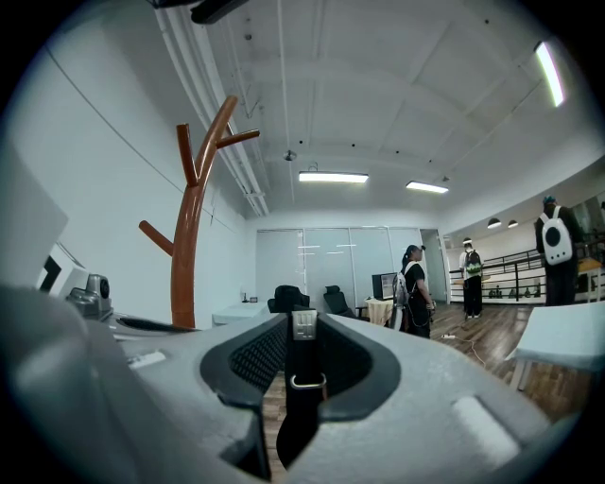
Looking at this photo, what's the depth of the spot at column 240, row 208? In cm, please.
around 268.7 centimetres
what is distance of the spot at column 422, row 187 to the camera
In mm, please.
around 2216 millimetres
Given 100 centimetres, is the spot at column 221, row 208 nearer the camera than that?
no
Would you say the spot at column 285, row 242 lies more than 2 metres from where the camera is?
yes
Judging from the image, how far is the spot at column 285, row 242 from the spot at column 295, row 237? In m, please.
around 0.244 metres
